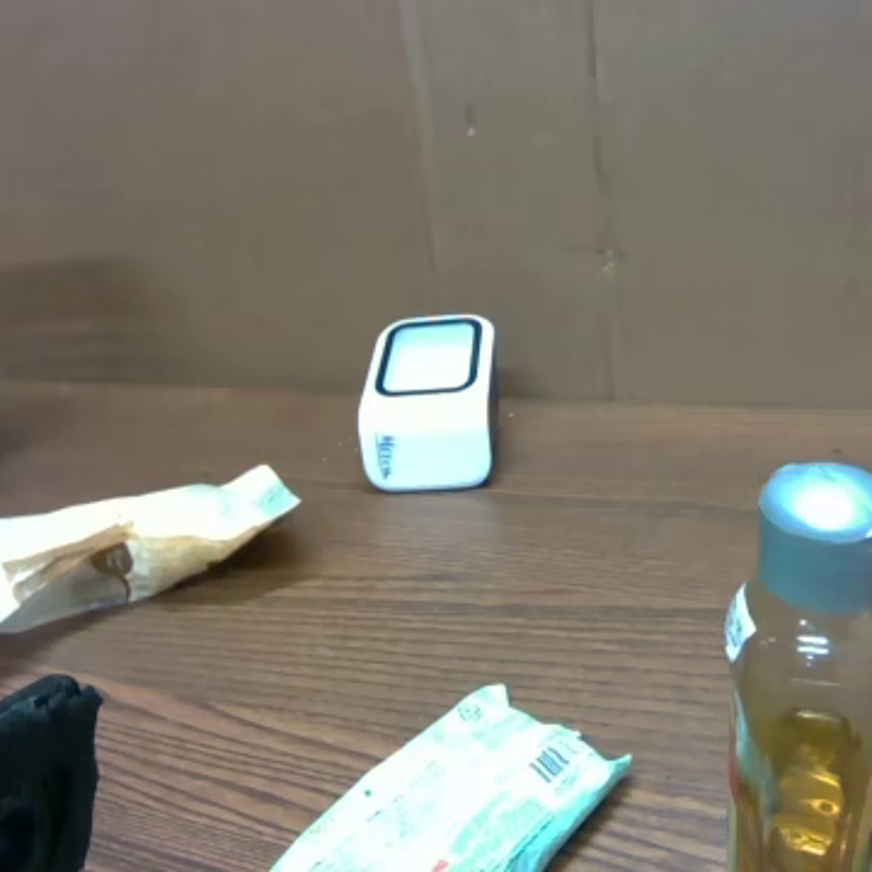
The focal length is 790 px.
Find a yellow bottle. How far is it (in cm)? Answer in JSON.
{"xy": [810, 679], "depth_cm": 18.0}
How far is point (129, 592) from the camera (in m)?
0.459
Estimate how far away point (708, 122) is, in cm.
53.8
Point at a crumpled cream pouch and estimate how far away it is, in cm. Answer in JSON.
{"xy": [69, 563], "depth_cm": 41.9}
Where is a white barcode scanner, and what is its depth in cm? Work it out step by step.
Position in the image: (427, 403)
Edge pixels: (359, 404), (495, 404)
Apparent size = 495 − 359 = 136 px
Real size ≈ 9.3 cm
Distance = focal length × real size / apparent size = 790 × 9.3 / 136 = 54.0 cm
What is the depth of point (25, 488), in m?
0.623
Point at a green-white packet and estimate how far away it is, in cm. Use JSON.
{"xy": [466, 793], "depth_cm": 28.3}
